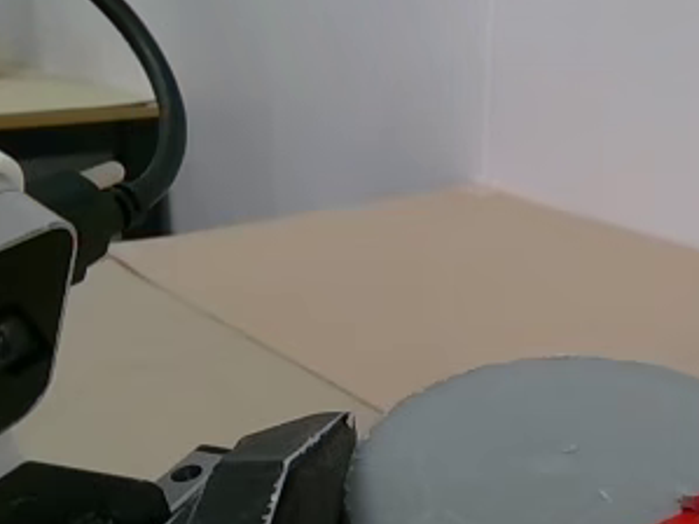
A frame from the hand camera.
<question>camera to the surface at [10, 281] distance pls
Answer in inches. Roughly is fine. Don't use digits.</question>
<answer>Five inches</answer>
<question>Who's closer to the camera, the surface at [270, 485] or the surface at [501, 90]?</question>
<answer>The surface at [270, 485]</answer>
<question>How far does the camera sit from the grey ribbed lid seen at [564, 504]? Answer in inches. Roughly is fine. Don't use digits.</question>
<answer>Three inches</answer>
